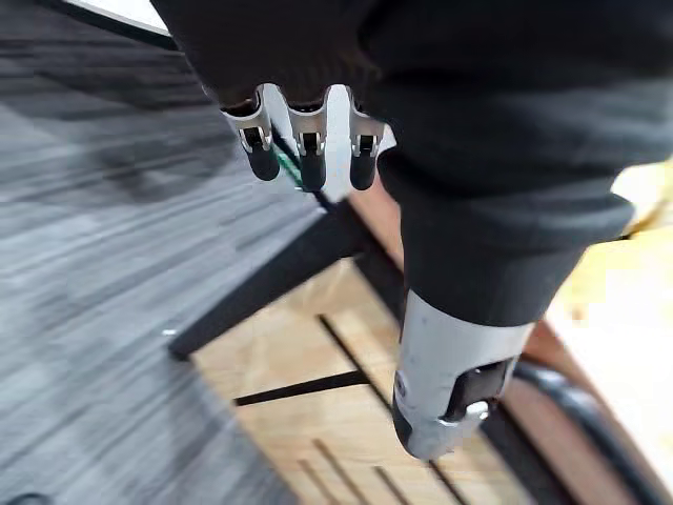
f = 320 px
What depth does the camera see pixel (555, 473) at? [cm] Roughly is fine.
15 cm
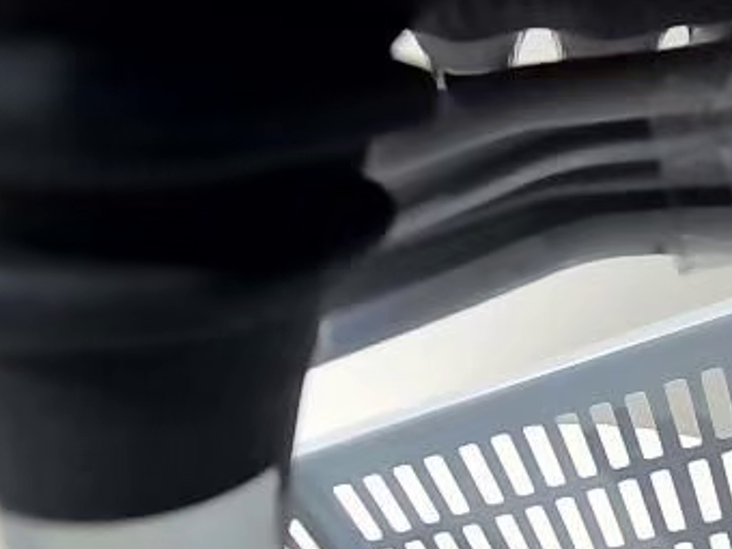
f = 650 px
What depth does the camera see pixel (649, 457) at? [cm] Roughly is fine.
25 cm
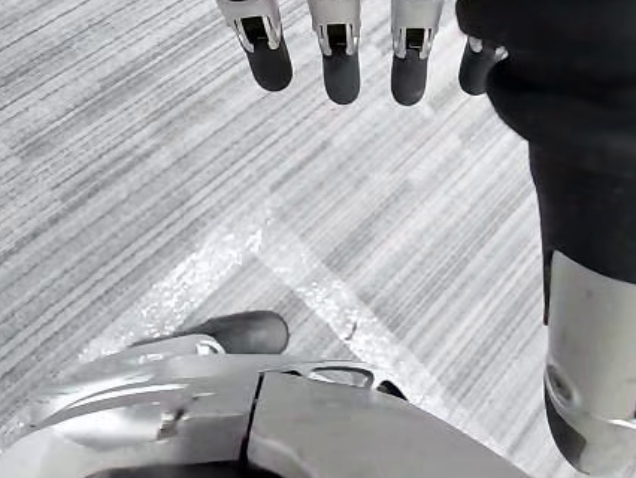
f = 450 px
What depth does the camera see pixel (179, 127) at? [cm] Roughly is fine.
56 cm
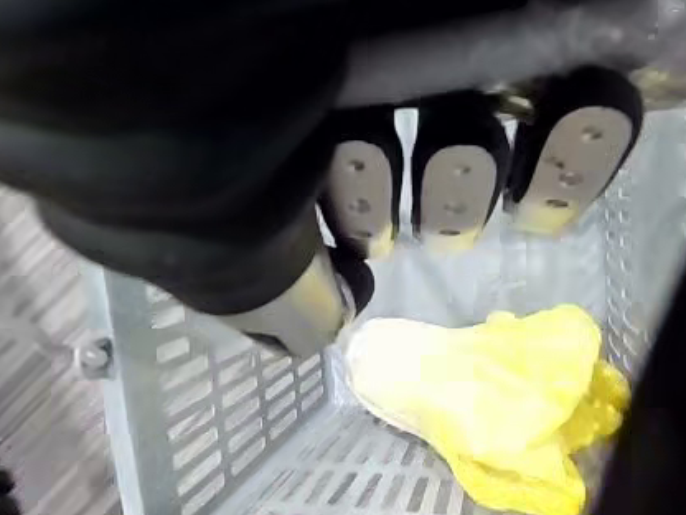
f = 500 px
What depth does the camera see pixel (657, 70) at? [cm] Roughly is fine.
8 cm
